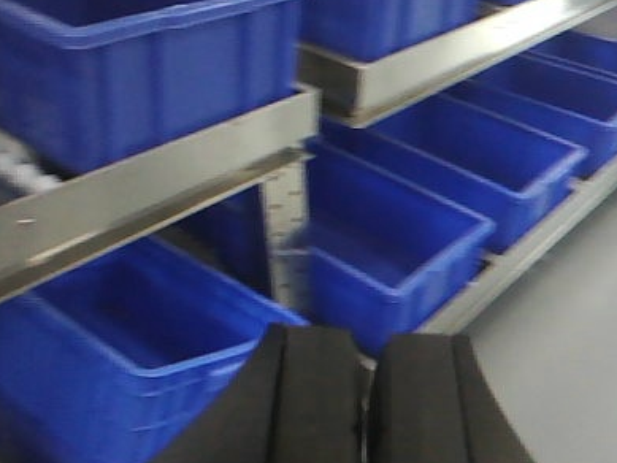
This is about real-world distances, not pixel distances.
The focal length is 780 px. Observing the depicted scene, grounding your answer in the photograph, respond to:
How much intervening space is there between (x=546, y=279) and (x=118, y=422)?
1429 millimetres

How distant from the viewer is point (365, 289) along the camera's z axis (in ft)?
4.469

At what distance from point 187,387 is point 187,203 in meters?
0.224

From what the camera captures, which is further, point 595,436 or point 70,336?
point 595,436

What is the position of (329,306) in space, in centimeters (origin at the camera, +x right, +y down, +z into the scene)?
(3.8, 14.0, 145.3)

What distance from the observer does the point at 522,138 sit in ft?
6.376

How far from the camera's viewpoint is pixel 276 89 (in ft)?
3.328

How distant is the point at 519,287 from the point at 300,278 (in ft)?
2.892

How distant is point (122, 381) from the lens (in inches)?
36.18

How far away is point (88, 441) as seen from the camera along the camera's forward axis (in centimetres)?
99.0

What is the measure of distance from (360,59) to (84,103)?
1.675 feet

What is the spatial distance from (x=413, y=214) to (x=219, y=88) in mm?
806

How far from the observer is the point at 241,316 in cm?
121.5

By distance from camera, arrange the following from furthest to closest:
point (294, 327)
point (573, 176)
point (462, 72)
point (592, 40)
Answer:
point (592, 40) > point (573, 176) > point (462, 72) > point (294, 327)

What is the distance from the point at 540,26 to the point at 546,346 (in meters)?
0.733

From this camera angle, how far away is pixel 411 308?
1.403 metres

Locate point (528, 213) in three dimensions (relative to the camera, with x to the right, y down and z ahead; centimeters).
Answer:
(49.5, -4.1, 174.1)

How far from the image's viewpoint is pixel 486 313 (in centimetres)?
195.2

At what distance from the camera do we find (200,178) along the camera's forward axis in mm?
948

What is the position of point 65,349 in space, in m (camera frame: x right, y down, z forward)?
(-0.297, 0.144, 0.984)

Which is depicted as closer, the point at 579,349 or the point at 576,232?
the point at 579,349

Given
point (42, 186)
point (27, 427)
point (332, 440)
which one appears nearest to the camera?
point (332, 440)

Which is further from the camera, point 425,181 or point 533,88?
point 533,88
